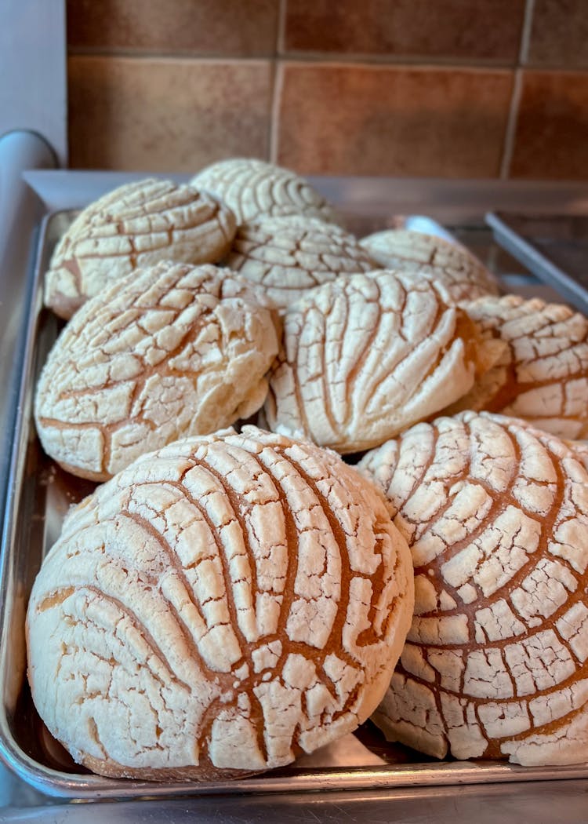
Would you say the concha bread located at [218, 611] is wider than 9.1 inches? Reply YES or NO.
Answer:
NO
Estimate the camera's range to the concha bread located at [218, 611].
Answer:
375 millimeters
